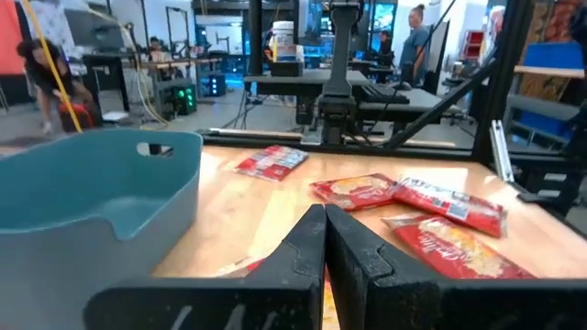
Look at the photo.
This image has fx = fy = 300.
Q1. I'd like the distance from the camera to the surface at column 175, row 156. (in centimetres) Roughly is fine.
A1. 46

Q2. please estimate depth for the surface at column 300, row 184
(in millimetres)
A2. 582

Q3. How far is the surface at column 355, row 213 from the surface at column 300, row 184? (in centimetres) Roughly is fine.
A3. 14

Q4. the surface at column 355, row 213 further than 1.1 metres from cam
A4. no

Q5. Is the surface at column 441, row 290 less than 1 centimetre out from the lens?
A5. no

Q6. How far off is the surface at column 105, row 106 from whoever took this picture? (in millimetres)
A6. 4520

